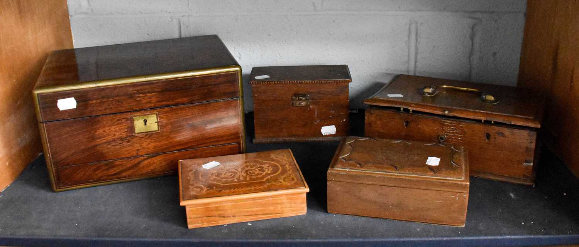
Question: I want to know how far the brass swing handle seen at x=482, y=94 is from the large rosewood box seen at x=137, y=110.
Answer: 51.9 cm.

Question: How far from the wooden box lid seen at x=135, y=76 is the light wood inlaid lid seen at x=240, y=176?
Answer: 20.5 cm.

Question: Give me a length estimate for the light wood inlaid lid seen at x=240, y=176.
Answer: 16.7 cm.

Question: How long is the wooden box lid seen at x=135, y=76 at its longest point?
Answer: 29.6 cm.

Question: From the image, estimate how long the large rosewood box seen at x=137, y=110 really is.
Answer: 29.7 cm.

